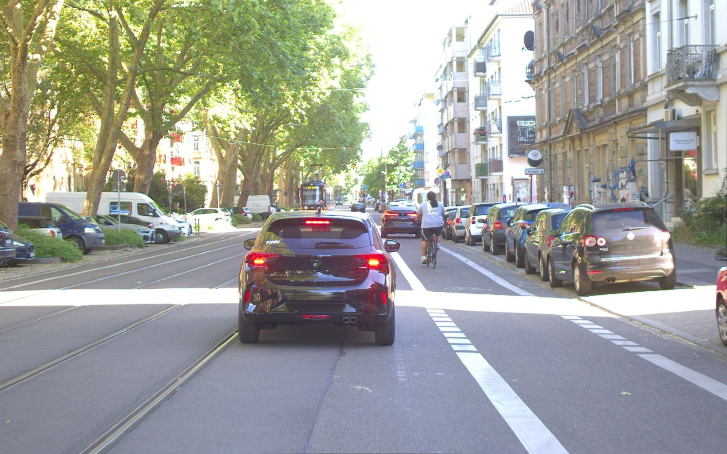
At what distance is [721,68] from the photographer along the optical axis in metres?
38.0

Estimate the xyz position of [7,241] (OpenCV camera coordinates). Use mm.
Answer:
(-9721, 511, 35620)

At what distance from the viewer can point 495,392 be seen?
10.7m

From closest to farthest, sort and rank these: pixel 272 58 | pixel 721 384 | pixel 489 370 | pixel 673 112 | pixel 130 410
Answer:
pixel 130 410 < pixel 721 384 < pixel 489 370 < pixel 673 112 < pixel 272 58

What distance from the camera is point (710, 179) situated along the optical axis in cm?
3891

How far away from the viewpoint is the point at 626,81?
5173 centimetres

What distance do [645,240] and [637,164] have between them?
27023mm

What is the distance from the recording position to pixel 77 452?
8.02 m

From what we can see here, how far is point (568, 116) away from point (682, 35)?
79.3 ft

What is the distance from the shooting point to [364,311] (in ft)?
43.5

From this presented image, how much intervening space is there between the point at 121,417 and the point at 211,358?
3.67 m

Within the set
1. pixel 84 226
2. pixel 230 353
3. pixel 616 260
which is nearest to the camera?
pixel 230 353

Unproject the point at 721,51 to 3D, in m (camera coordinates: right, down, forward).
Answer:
(10.55, -4.97, 38.00)

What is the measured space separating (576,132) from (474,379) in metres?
50.8

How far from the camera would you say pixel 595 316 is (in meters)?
18.8

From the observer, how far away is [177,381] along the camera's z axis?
11.0 meters

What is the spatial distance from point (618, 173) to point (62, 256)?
25.2 meters

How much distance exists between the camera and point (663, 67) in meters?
44.3

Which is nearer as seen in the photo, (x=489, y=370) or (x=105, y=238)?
(x=489, y=370)

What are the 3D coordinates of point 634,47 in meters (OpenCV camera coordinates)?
(10.31, -6.56, 48.94)

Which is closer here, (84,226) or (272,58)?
(84,226)

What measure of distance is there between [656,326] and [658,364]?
181 inches

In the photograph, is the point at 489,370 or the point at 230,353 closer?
the point at 489,370
